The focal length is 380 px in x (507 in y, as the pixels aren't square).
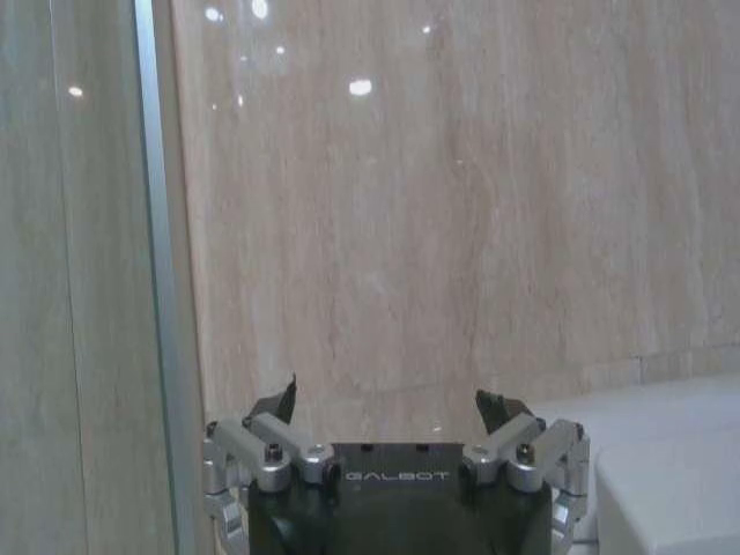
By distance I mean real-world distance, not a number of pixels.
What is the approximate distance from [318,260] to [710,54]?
0.511 meters

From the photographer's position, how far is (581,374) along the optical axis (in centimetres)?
46.8

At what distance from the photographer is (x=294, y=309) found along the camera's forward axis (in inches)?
17.29

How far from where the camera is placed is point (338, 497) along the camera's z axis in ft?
0.362

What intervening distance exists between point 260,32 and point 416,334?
345mm

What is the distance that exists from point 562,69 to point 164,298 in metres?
0.521

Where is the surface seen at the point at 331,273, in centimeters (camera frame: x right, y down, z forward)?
(-5.0, -0.9, 44.1)

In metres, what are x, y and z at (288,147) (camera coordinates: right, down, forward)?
(-0.104, -0.125, 0.457)

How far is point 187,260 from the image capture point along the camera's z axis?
0.451 m

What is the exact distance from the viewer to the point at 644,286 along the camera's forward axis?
18.18 inches

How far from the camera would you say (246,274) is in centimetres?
44.5

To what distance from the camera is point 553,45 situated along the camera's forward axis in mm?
459

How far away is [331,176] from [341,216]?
40 millimetres

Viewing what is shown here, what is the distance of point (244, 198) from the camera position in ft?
1.487

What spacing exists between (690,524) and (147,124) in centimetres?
56.8

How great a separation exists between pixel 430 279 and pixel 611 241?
23.4cm

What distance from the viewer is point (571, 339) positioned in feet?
1.518

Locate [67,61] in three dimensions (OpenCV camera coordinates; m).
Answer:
(-0.432, -0.235, 0.525)
